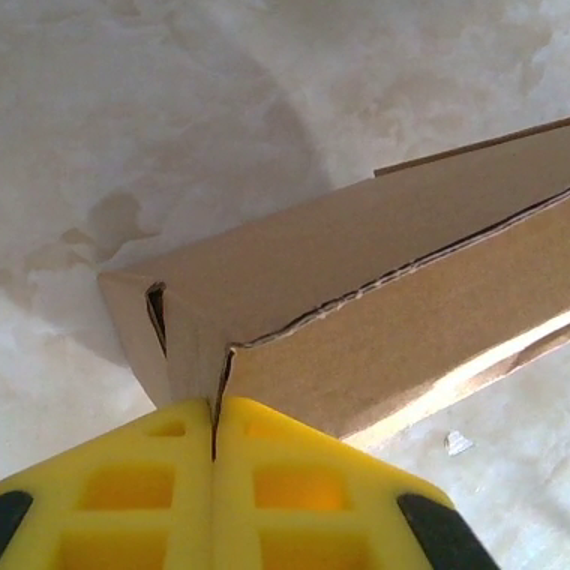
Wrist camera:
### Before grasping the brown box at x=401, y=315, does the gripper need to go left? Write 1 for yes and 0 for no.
0

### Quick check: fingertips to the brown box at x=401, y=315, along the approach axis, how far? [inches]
1.5 in along the approach axis.

